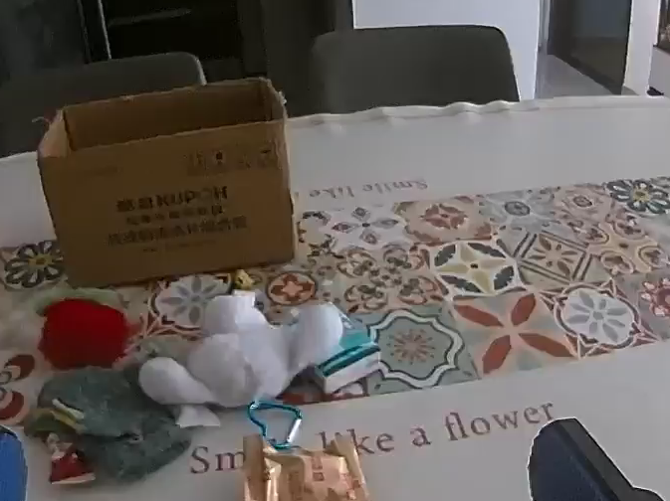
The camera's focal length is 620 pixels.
If I drag the foil packet near [292, 483] straight toward the red pompom, which way does it move in the image, right or left?
Left.
Which way should the cardboard box near [169, 182] slide to reach the nearer side edge of the photo, left or right?
Left.
Should someone behind the camera, looking the same way, grab the red pompom with their right or left hand if they want to reach across their body?
Right.
